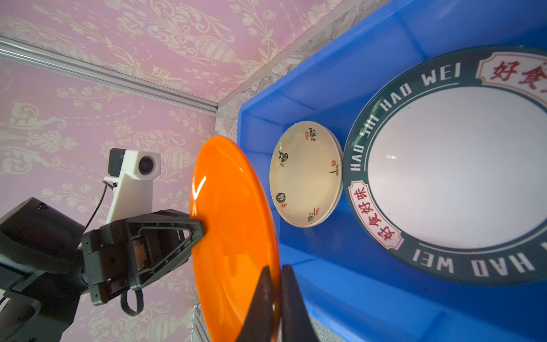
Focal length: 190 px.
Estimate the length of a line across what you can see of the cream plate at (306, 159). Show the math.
True span ≈ 14.8 cm
Opposite edges: (304, 121), (307, 226)
Apparent span = √((307 − 304)² + (226 − 121)²) = 105 px
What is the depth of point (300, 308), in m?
0.07
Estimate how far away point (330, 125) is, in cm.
29.0
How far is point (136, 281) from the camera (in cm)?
18.8
